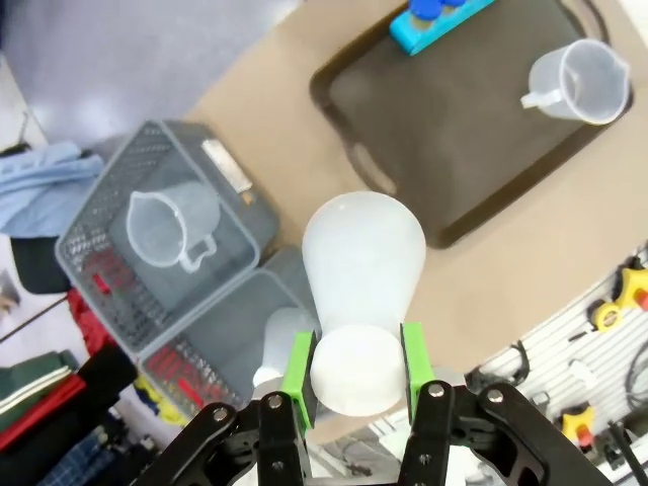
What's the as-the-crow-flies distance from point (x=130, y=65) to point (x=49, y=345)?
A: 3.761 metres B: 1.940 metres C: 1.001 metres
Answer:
B
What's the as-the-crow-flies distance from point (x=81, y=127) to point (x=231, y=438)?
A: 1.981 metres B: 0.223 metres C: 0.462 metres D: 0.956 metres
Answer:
A
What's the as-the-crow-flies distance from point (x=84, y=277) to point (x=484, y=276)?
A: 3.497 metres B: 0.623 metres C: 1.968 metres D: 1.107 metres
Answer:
B
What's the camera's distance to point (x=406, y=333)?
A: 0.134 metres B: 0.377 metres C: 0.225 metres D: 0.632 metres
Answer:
A
